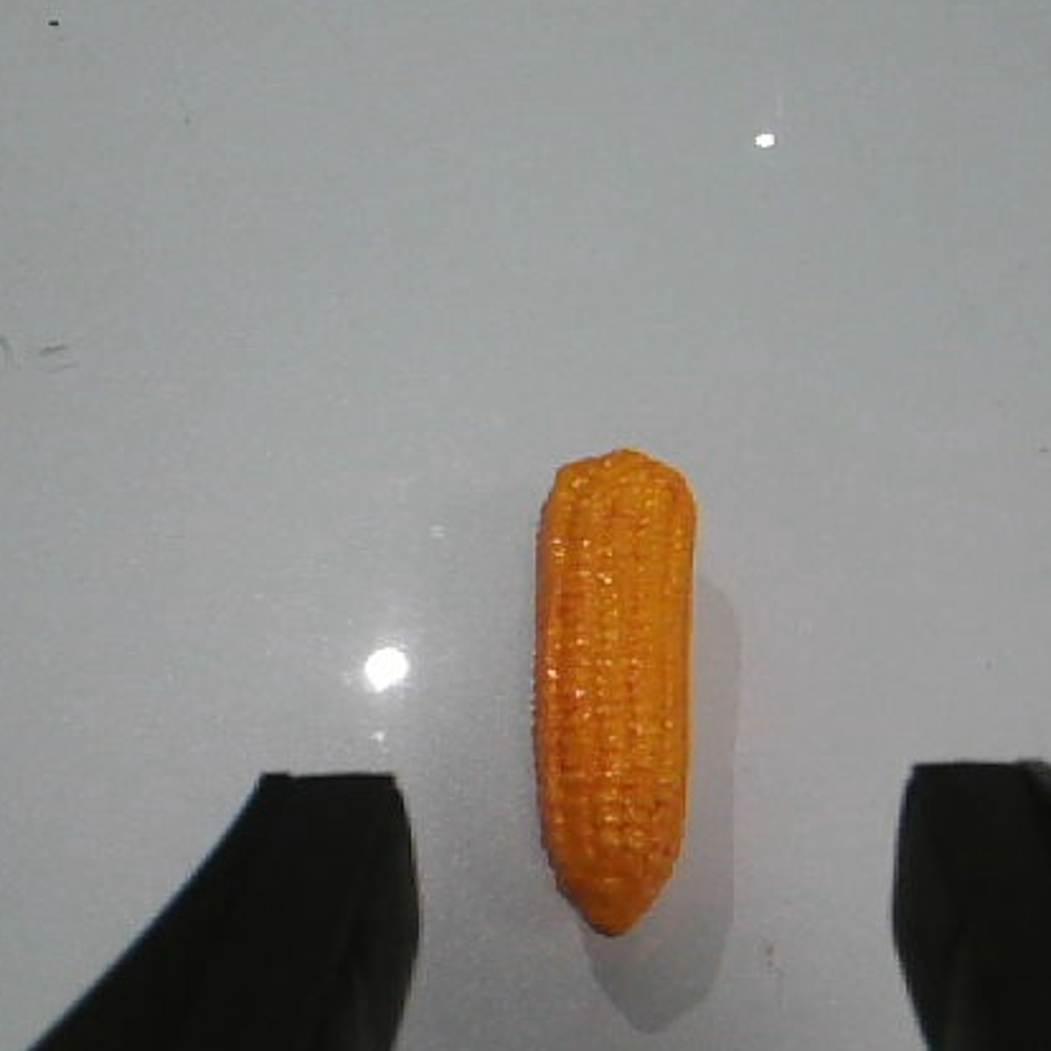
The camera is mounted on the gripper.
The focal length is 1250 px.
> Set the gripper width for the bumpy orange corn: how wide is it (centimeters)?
approx. 3.9 cm
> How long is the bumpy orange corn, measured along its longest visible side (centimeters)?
approx. 13.2 cm
